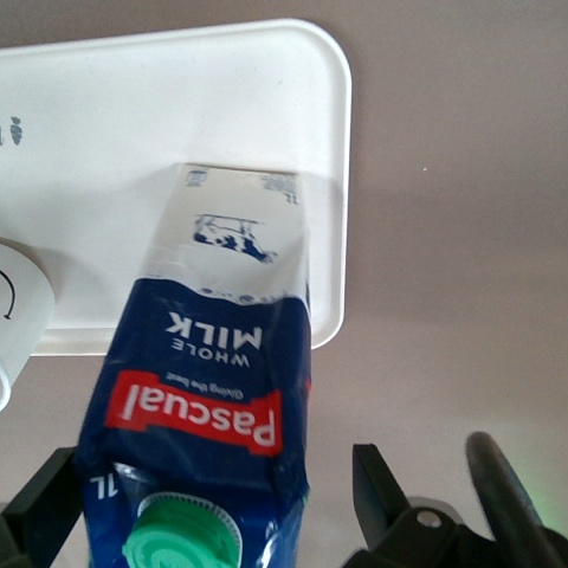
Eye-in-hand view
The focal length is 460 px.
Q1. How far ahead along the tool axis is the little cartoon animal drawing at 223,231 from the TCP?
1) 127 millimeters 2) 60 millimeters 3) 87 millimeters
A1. 2

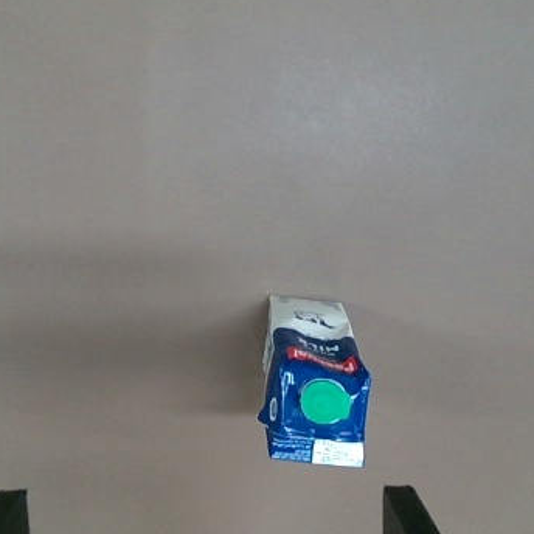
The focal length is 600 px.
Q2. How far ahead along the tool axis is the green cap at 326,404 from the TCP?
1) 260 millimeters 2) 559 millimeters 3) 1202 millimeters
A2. 1

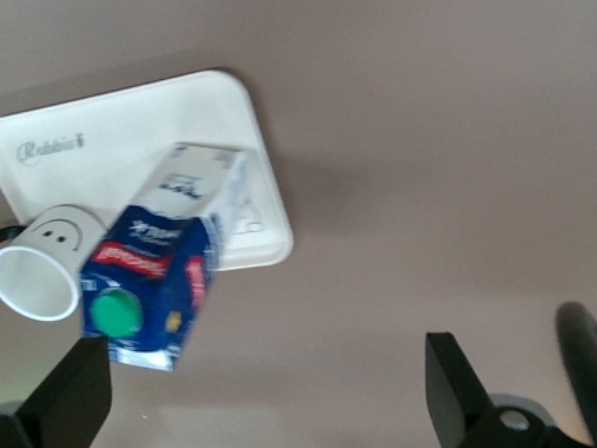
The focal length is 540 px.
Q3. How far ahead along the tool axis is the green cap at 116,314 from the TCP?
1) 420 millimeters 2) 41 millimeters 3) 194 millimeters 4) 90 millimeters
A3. 3

